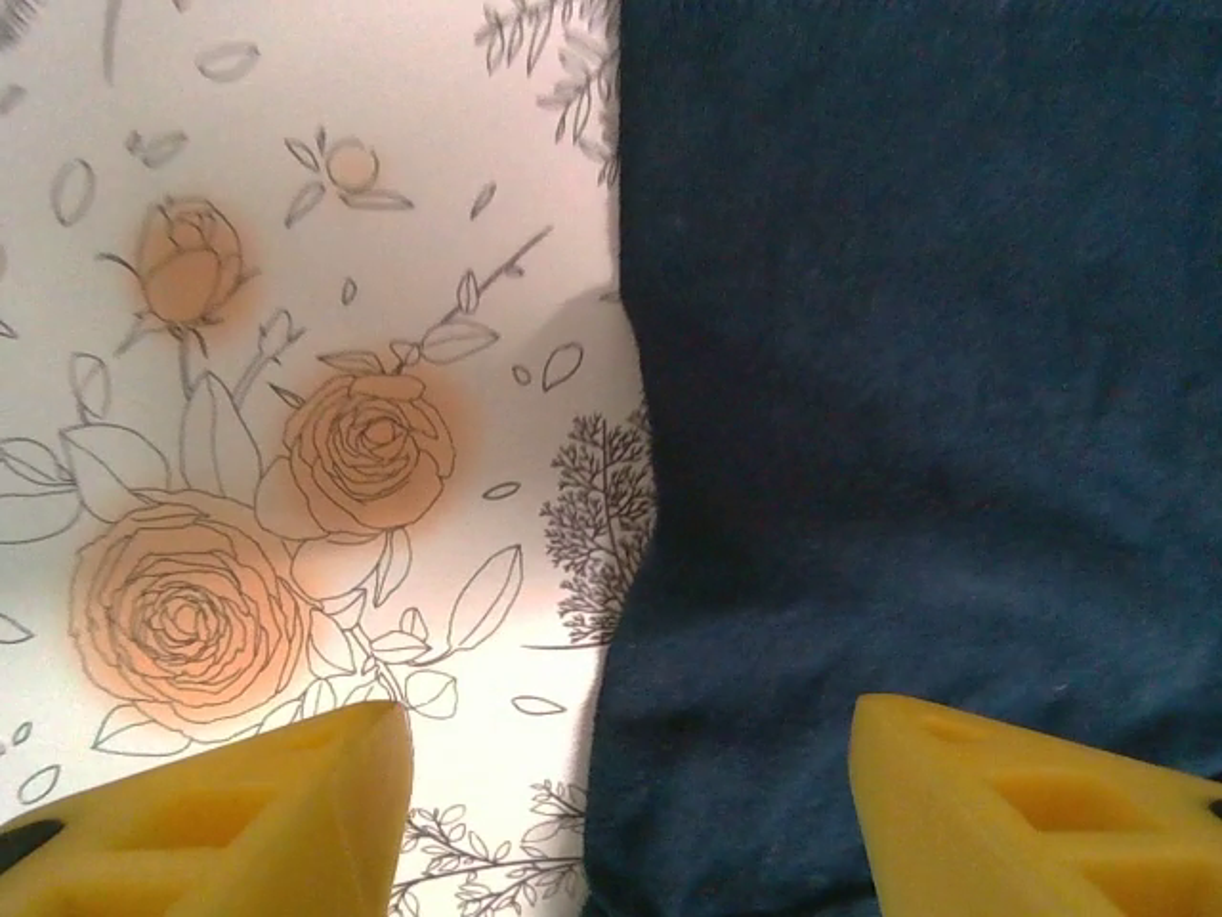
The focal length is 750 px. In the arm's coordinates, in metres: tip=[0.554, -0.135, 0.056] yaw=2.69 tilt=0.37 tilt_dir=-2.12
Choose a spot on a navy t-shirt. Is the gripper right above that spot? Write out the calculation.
Navy t-shirt: at (917, 384)
Going straight down, the gripper lands at: (623, 648)
Offset right in the image ≈ 0.048 m
Offset up in the image ≈ 0.043 m
Image right, in the arm's axes = (cos(yaw), sin(yaw)) = (cos(2.69), sin(2.69)) = (-0.900, 0.436)
Image up, in the arm's axes = (-sin(yaw), cos(yaw)) = (-0.436, -0.900)
Move = offset right * image right + offset up * image up = 0.048 * (-0.900, 0.436) + 0.043 * (-0.436, -0.900) = (-0.062, -0.018) m
Target = tip + move = (0.554, -0.135) + (-0.062, -0.018) = (0.492, -0.153) m
Distance to move = sqrt((-0.062)^2 + (-0.018)^2) = 0.065 m
Lined up (within 0.02 m)? 0.065 >= 0.02, so no
